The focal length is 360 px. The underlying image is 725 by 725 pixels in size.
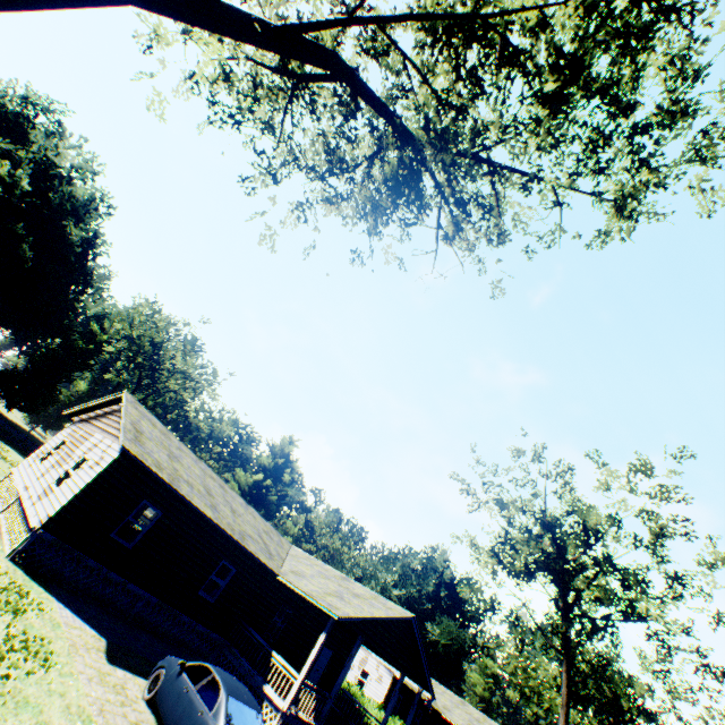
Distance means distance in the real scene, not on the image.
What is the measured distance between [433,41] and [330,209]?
28.0ft

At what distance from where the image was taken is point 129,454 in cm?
1329

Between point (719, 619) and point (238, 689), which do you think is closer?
point (238, 689)

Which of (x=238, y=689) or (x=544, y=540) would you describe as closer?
(x=238, y=689)

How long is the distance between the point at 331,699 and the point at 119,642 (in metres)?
9.18

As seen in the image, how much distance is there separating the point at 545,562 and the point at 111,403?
92.3 ft

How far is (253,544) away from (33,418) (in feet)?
289

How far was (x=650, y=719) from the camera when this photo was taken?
125ft

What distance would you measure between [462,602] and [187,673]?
6289 centimetres

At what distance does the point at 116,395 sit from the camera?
19094 mm

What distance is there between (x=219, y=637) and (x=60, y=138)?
74.8 metres

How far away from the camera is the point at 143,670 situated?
1141 centimetres

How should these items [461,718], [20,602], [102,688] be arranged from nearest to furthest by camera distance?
[102,688] < [20,602] < [461,718]

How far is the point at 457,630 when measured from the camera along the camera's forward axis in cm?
5497

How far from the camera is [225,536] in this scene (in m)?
17.3

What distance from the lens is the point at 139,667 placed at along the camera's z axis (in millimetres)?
11391

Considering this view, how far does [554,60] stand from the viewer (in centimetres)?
883

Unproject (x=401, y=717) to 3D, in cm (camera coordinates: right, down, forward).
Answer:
(358, 3254, 3322)

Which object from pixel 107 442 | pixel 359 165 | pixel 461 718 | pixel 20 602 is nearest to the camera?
pixel 20 602

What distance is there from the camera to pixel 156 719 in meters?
9.34

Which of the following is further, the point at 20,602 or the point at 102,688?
the point at 20,602

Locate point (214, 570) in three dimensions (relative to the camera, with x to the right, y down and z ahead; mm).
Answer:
(-6875, 9668, 16859)

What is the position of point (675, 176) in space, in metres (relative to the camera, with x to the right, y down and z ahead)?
(10.78, -6.41, 12.48)
